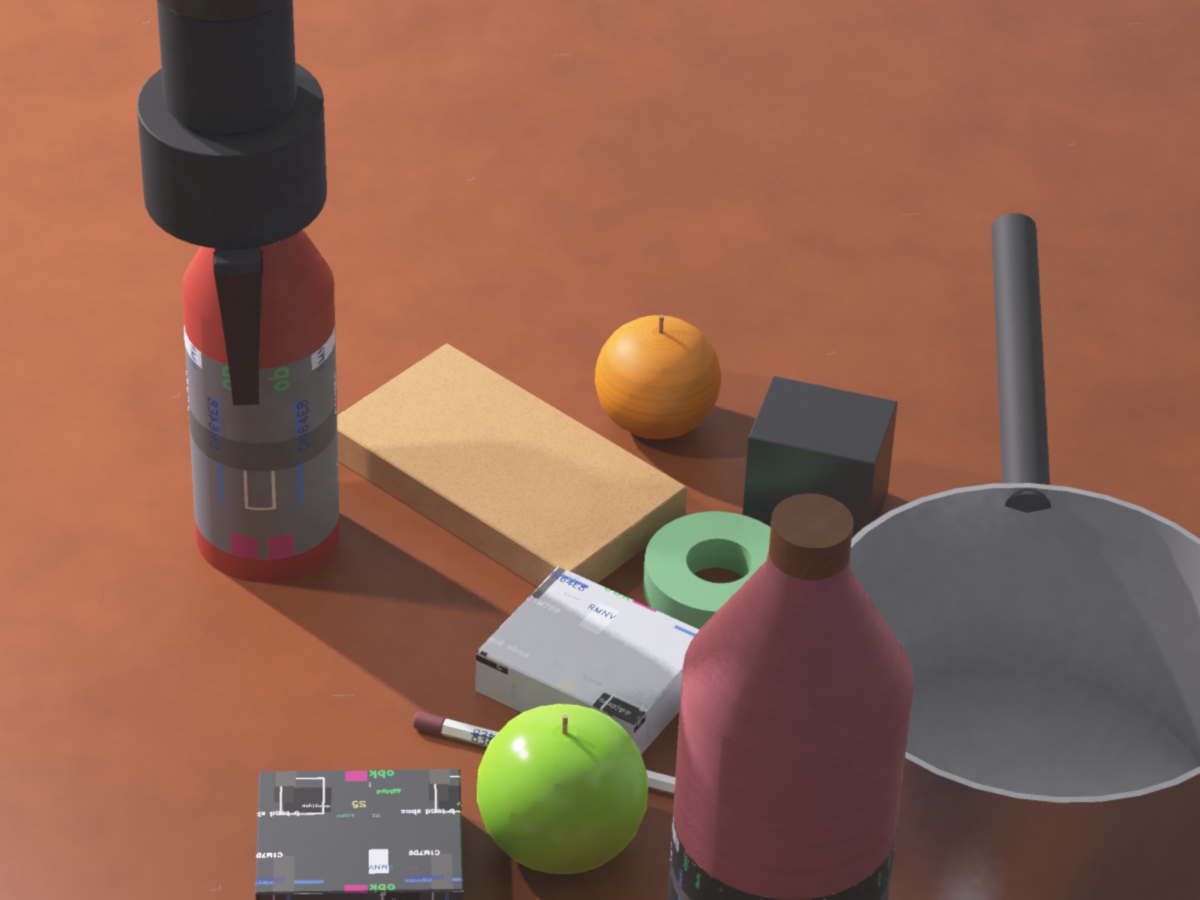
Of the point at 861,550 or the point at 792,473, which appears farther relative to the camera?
the point at 792,473

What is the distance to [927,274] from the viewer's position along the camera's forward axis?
1947mm

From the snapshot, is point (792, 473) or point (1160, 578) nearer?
point (1160, 578)

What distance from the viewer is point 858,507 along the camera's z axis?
1.756 m

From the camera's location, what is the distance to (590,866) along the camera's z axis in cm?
158.6

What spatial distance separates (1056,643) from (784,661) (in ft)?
1.279

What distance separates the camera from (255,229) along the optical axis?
1465 mm

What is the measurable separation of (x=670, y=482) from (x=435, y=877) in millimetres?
292

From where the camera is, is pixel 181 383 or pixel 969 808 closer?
pixel 969 808

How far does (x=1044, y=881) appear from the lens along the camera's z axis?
152.5cm

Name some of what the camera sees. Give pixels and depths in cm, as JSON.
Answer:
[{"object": "box", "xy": [588, 656], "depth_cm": 167.6}, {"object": "block", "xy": [819, 449], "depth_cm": 174.2}]

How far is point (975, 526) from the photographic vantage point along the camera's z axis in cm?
165.3

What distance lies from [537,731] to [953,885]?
192mm

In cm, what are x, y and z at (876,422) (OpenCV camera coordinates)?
(13.4, -1.3, 175.9)

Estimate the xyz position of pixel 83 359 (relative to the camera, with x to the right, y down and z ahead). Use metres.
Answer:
(-0.266, -0.047, 1.871)

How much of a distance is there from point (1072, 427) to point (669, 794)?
1.111 ft

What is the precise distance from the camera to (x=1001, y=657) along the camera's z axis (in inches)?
67.20

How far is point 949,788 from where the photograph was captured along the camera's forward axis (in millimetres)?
1504
